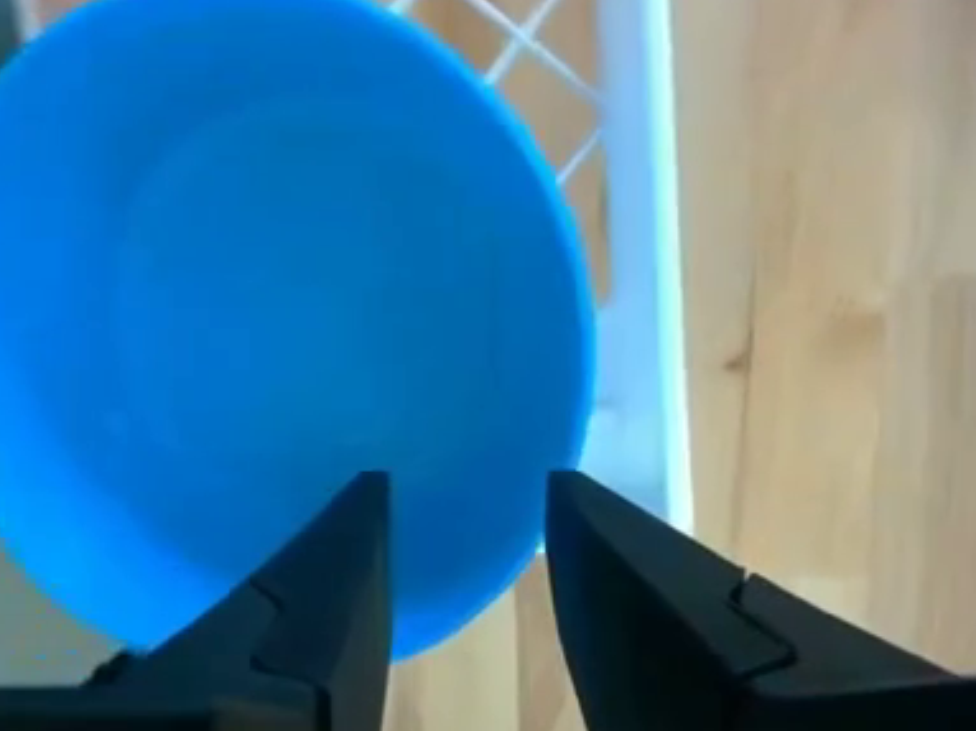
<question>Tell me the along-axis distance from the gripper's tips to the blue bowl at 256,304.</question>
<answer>That'd be 7 centimeters.</answer>
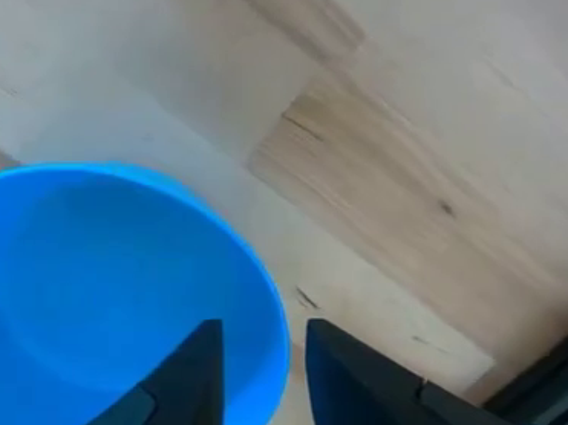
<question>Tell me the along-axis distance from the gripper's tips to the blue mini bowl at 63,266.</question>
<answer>That'd be 8 centimeters.</answer>
